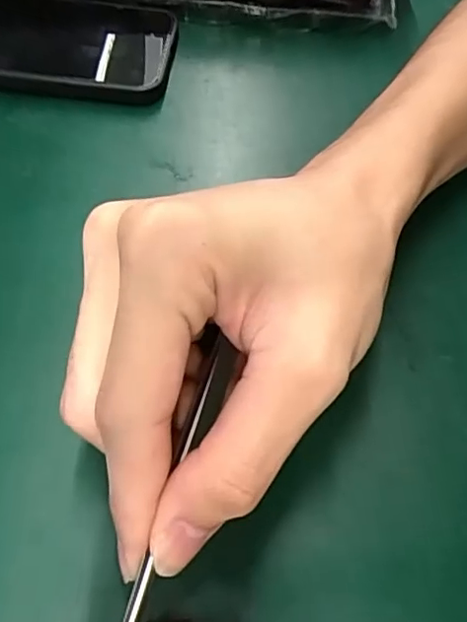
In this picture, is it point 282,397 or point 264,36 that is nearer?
point 282,397

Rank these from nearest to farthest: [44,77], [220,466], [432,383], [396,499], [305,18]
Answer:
[220,466], [396,499], [432,383], [44,77], [305,18]

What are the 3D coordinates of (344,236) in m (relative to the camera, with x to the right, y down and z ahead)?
(0.034, -0.023, 0.170)

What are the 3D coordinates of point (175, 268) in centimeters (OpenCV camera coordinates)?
(-1.5, -1.1, 14.3)

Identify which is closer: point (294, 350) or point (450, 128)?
point (294, 350)

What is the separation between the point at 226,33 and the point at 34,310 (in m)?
0.21

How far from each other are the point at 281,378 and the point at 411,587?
0.275ft

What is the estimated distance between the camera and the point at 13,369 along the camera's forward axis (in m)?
0.25

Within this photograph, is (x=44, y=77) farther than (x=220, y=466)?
Yes

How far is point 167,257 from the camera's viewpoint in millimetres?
143

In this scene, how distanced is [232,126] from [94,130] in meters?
0.07

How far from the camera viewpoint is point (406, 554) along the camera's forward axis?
18.6cm

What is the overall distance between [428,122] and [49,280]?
17.2 centimetres

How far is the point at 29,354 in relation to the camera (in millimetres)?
254

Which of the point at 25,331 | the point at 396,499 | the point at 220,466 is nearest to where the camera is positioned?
the point at 220,466

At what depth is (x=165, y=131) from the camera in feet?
0.92

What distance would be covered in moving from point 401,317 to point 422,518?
76 millimetres

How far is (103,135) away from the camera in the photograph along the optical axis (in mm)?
275

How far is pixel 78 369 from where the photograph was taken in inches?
6.36

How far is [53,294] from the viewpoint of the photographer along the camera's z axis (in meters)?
0.25

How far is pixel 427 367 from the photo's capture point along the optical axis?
0.22 metres

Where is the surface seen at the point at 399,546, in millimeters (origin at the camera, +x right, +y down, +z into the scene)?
(53, 75, 187)

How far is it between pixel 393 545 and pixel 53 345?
0.522 ft
